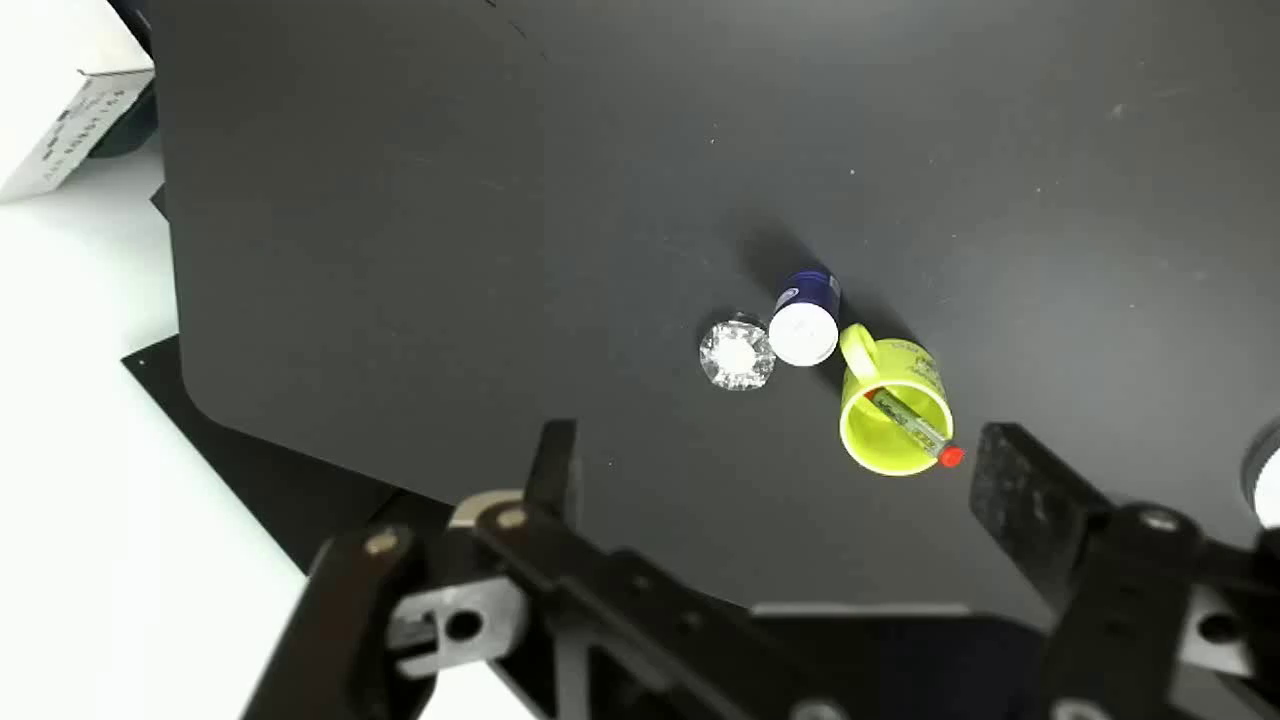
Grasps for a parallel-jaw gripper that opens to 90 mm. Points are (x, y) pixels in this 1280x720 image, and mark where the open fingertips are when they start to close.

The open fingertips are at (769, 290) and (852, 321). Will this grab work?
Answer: Yes

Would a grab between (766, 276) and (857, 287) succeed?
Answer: No

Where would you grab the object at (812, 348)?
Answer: [[761, 315], [850, 327]]

